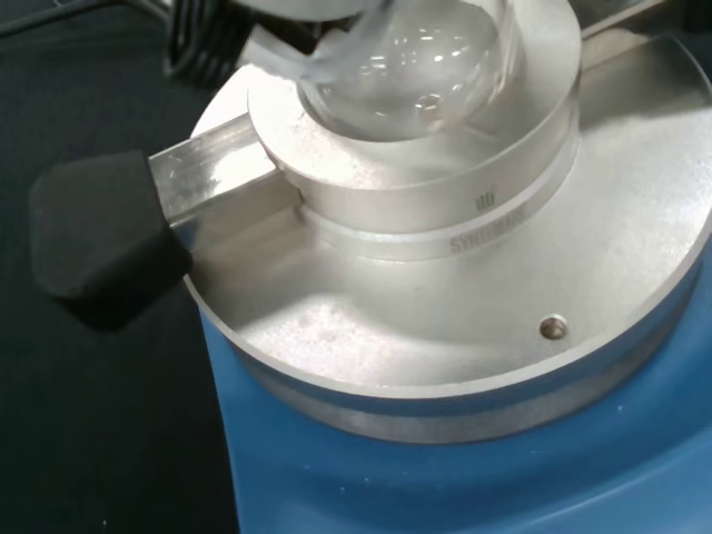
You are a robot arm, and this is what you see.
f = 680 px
What depth would a depth sensor at the camera report for the black knob? Tell me briefly.
About 6.1 in from the camera.
wondering how long the black knob is
Tell me briefly.
It measures roughly 1.7 in.
